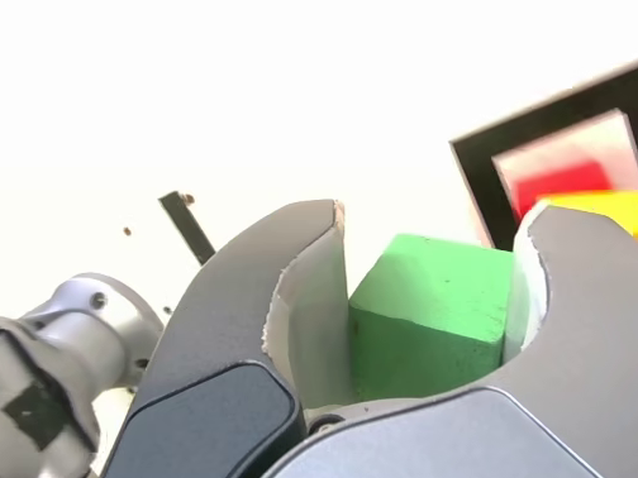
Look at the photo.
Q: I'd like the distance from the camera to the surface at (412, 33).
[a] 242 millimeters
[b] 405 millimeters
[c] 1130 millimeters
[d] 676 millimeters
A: [a]
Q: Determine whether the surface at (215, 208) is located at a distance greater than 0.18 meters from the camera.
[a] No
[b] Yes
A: [b]
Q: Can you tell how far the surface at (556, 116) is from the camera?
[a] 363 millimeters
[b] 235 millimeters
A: [b]
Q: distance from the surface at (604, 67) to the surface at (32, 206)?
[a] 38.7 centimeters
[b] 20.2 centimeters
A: [a]
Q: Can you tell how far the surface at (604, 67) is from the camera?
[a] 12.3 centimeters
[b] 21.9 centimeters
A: [b]
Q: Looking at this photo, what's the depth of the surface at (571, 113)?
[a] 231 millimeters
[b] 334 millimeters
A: [a]
